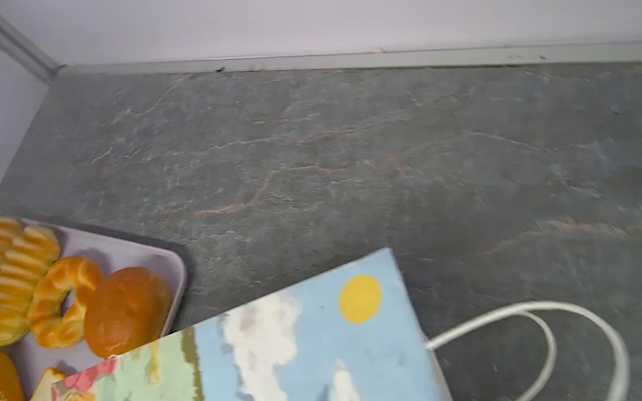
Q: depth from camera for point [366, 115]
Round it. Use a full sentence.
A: The z-distance from the camera to point [366, 115] is 0.48 m.
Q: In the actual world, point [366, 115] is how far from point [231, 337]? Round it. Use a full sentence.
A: A straight line from point [366, 115] to point [231, 337] would be 0.28 m long.
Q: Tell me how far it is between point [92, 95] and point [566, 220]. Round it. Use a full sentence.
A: Point [92, 95] and point [566, 220] sit about 0.68 m from each other.
